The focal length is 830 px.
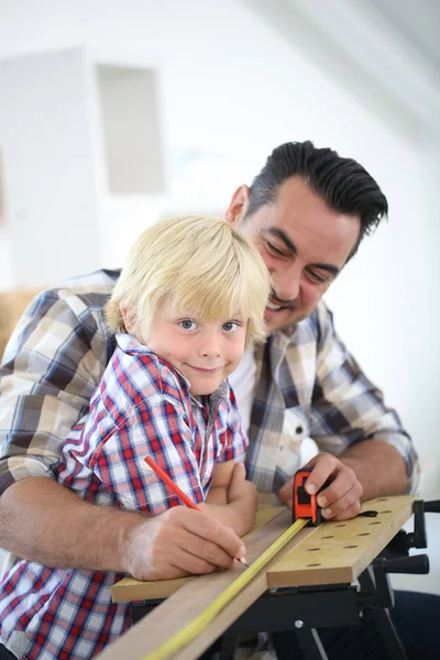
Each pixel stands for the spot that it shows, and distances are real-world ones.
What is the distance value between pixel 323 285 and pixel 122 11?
2860 mm

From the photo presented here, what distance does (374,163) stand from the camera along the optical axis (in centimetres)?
448

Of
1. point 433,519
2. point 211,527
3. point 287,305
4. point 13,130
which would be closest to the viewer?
point 211,527

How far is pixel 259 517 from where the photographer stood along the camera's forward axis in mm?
1330

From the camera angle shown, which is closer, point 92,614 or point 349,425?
point 92,614

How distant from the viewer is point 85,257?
118 inches

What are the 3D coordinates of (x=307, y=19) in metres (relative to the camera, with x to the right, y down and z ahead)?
(0.41, -1.45, 3.89)

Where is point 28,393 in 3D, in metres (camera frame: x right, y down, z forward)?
(-0.31, 0.10, 1.36)

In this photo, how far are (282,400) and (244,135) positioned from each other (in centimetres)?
306

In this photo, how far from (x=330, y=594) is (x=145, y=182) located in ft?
8.72

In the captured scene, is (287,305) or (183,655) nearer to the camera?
(183,655)

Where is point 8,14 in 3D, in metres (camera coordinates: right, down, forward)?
(-0.97, -1.44, 3.80)

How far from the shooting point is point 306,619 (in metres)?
0.94

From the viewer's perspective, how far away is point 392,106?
4250 mm

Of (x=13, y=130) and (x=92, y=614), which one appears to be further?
(x=13, y=130)

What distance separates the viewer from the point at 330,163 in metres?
1.63

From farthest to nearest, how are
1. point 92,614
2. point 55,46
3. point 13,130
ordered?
point 55,46, point 13,130, point 92,614

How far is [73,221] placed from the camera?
2.99m

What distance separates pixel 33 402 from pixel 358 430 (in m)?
0.77

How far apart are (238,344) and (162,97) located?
2.32 meters

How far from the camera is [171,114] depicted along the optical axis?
13.9 feet

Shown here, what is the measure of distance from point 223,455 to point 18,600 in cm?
37

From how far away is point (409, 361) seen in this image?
4.70 m
